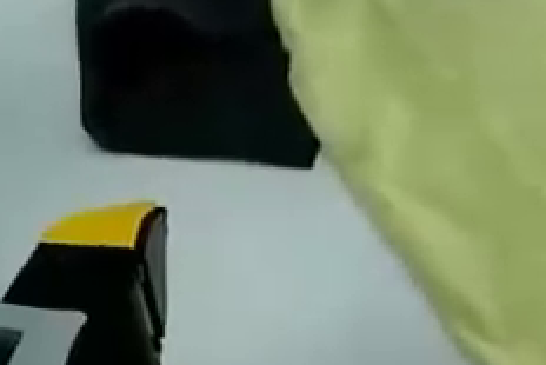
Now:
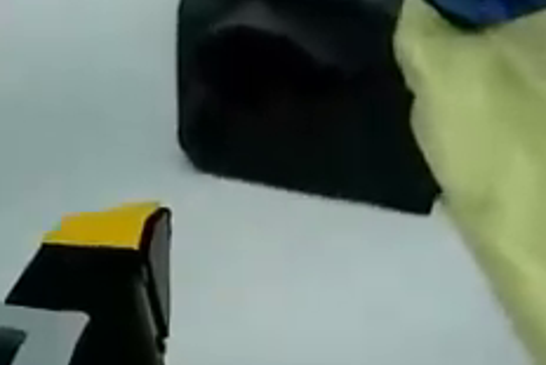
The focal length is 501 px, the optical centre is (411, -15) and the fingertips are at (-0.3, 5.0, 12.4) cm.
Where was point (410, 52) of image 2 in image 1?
[287, 11]
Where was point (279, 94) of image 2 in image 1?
[158, 67]
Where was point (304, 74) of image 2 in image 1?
[185, 45]
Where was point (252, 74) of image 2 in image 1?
[137, 51]
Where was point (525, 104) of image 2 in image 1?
[401, 48]
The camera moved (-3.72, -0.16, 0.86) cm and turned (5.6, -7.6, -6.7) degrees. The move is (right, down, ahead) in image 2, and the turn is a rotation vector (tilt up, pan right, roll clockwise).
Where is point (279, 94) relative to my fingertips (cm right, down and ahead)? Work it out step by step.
Same point in image 1: (158, 67)
Lens distortion: too large to triangulate
Depth by eye ≈ 25.5 cm
Right of the camera ≈ -7.0 cm
Down from the camera ≈ 5.8 cm
Offset = (right, down, depth) - fingertips = (-7.0, 5.8, 25.5) - (-0.3, 5.0, 12.4) = (-6.7, 0.8, 13.1) cm
Would the fingertips close on that exact spot? no
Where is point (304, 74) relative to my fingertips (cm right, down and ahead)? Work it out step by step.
Same point in image 1: (185, 45)
Lens distortion: too large to triangulate
Depth by eye ≈ 26.2 cm
Right of the camera ≈ -5.8 cm
Down from the camera ≈ 4.8 cm
Offset = (right, down, depth) - fingertips = (-5.8, 4.8, 26.2) - (-0.3, 5.0, 12.4) = (-5.5, -0.2, 13.8) cm
Would the fingertips close on that exact spot? no
